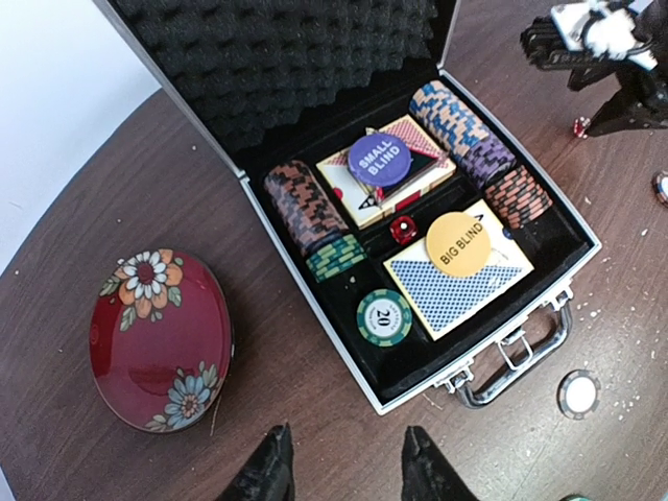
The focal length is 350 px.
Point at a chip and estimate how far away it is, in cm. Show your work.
Location: (383, 312)
Edge pixels: (364, 298), (404, 338)
Apparent span = sqrt((404 - 364)**2 + (338 - 298)**2) = 57 px
True span ~ 4.0 cm
Distance from the camera = focal length * true span / apparent span = 350 * 4.0 / 57 = 24.6 cm
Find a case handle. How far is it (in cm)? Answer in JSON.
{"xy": [472, 399], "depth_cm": 21.5}
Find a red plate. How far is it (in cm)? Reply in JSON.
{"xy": [161, 328], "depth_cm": 27.0}
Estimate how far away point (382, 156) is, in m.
0.251
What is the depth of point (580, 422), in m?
0.210
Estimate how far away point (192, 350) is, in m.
0.262
